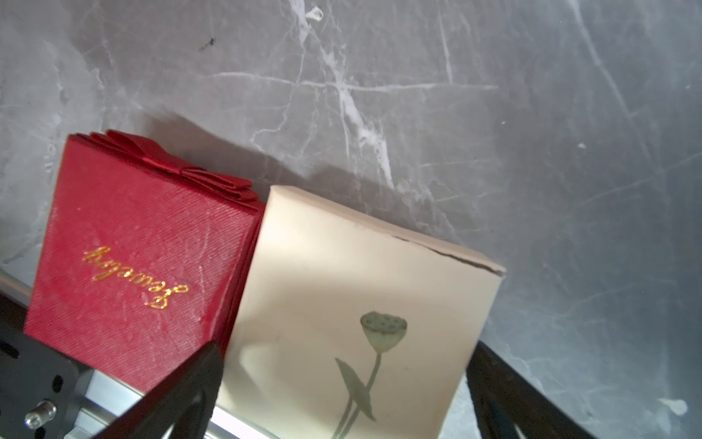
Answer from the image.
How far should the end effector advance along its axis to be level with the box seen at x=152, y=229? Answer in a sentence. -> That'd be 0.8 inches.
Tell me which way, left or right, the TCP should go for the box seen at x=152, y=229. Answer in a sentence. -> The answer is left.
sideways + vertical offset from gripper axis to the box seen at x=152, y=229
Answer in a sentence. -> Move the gripper 2.9 inches to the left and 1.6 inches up.
